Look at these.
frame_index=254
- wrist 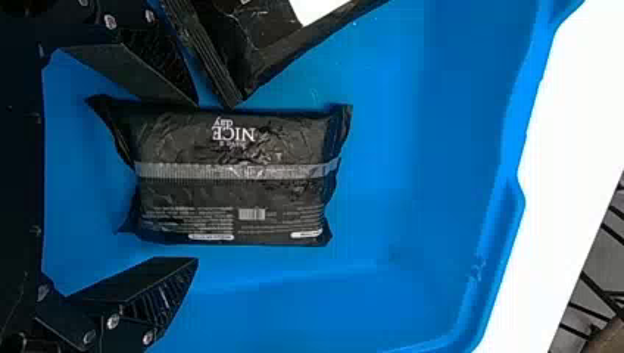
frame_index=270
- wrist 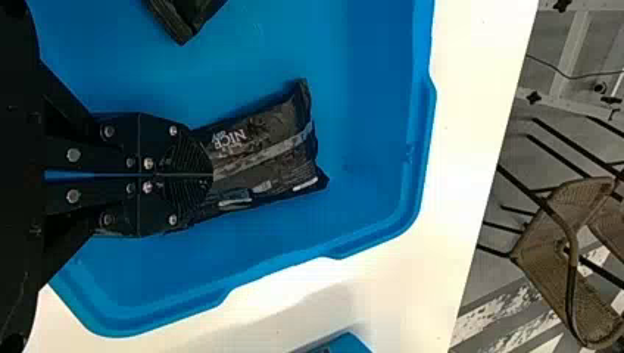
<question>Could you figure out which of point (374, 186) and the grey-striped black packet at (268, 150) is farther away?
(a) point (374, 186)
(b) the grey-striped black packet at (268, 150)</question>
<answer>a</answer>
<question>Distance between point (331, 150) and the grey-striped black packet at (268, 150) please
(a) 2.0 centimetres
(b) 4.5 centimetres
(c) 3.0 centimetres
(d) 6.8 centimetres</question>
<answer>d</answer>
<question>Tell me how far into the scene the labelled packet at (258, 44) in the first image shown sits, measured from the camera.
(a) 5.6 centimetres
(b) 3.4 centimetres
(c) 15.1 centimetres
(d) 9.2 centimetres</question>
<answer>c</answer>
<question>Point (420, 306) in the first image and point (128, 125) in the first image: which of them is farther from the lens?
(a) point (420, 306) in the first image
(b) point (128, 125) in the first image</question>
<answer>a</answer>
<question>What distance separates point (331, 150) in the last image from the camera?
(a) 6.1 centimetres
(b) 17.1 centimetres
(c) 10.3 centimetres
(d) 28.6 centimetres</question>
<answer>d</answer>
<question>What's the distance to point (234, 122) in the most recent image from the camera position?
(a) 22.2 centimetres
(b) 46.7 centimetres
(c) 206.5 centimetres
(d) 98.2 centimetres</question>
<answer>a</answer>
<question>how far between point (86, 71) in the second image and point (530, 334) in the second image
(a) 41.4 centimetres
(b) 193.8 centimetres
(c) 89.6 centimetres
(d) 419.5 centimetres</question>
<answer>d</answer>
